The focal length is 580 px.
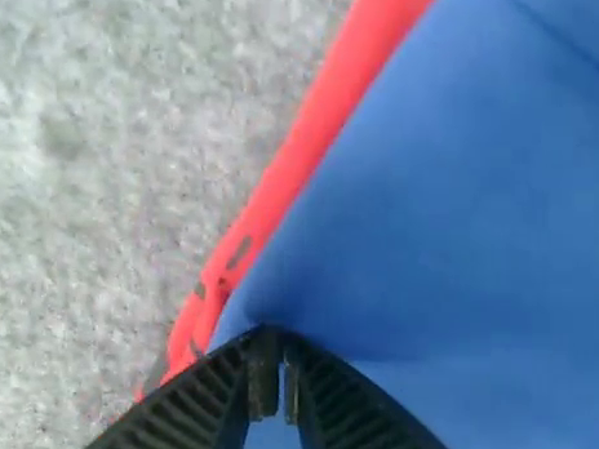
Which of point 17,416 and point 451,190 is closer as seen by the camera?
point 451,190

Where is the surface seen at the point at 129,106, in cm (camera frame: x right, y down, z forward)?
(-3.6, -2.5, 12.7)

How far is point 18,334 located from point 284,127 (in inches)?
3.68

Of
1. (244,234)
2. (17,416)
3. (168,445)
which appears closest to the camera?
(168,445)

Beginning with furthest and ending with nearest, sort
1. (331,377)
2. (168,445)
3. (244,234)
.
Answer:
(244,234)
(331,377)
(168,445)

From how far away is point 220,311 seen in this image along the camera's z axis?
0.455 feet

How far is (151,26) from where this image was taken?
12.0 centimetres

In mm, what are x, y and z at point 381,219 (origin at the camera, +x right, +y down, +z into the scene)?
(17, -1, 123)

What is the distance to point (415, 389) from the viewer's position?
140mm

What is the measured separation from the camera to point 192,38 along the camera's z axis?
0.395 feet

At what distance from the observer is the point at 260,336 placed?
0.127 meters

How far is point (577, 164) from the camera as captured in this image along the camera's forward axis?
122mm

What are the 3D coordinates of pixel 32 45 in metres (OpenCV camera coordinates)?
(-0.055, -0.037, 0.123)

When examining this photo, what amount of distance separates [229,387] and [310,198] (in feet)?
0.140

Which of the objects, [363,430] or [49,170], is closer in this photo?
[363,430]

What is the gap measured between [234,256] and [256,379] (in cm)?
3.0

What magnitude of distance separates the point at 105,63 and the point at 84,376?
0.087 metres

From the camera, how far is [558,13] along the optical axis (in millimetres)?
109

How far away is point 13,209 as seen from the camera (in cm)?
14.1

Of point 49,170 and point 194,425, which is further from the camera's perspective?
point 49,170

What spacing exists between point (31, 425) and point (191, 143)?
10.3 centimetres

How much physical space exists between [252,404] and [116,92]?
0.071 metres

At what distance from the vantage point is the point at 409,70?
0.380 feet
